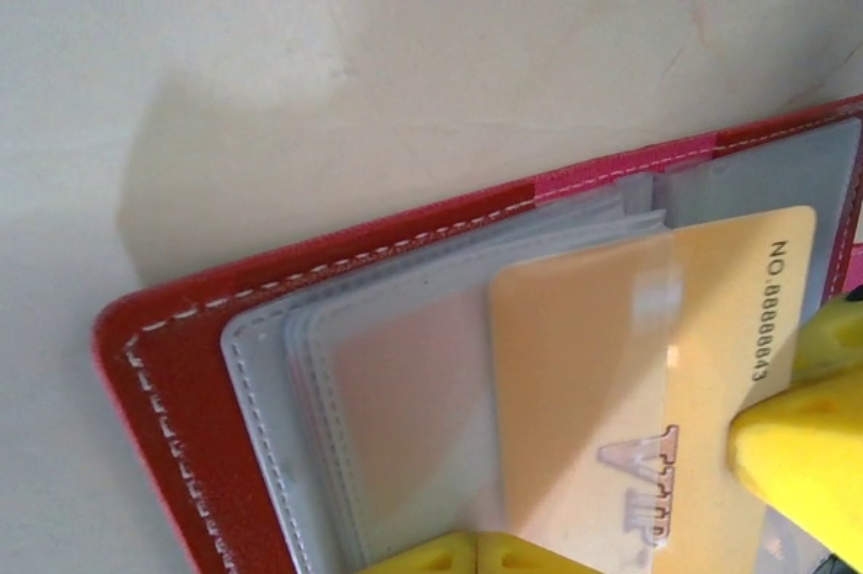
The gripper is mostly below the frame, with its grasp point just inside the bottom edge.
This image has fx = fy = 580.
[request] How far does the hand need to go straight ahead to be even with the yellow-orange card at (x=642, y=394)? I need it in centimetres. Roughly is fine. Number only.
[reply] 1
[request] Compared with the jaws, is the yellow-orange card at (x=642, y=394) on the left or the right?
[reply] right
